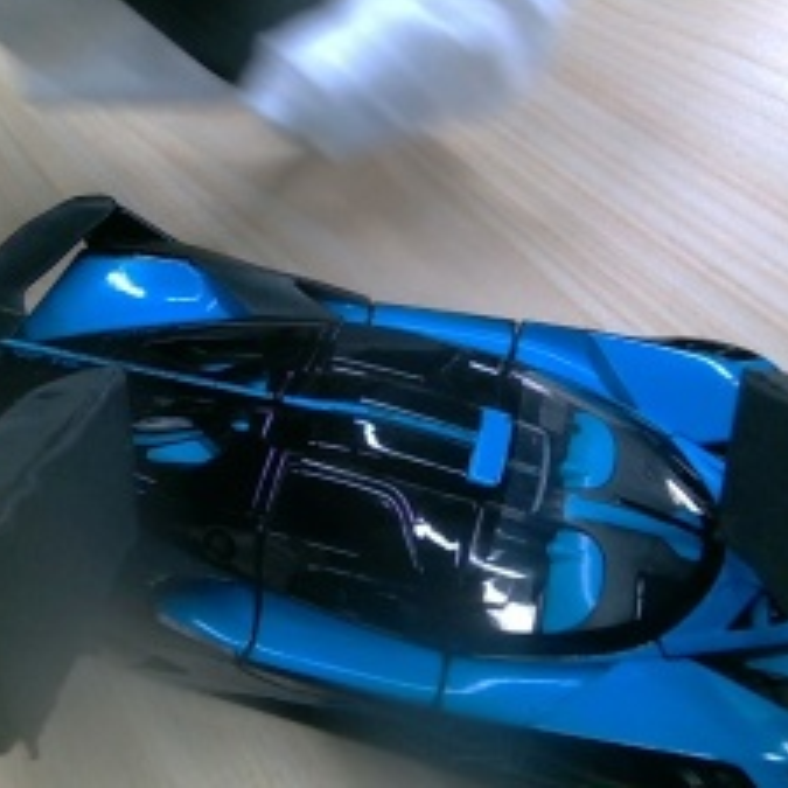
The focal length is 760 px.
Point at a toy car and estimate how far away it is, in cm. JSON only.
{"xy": [429, 478], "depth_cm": 10.2}
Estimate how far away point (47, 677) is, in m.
0.067
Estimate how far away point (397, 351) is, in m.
0.114
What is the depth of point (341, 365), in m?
0.112
